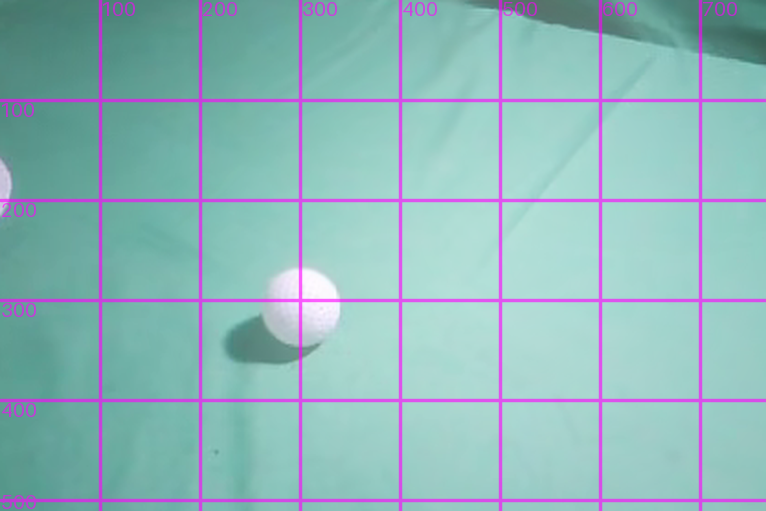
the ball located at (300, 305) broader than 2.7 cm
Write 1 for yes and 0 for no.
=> 1
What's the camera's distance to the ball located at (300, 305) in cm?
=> Its depth is about 44.0 cm.
